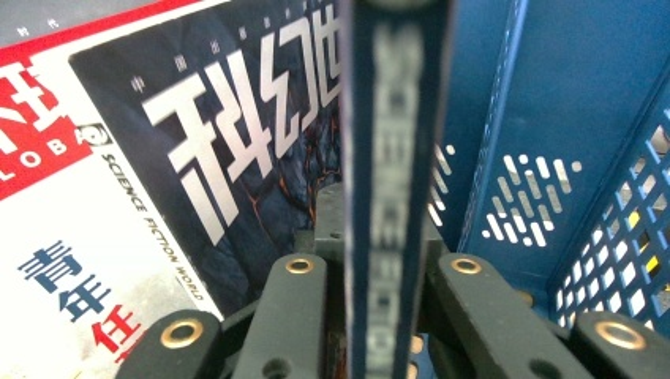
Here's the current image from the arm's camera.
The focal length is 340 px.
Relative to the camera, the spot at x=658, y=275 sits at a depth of 15.6 cm.
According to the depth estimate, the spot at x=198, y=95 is 8.3 cm from the camera.
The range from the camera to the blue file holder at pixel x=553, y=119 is 21.7 cm.
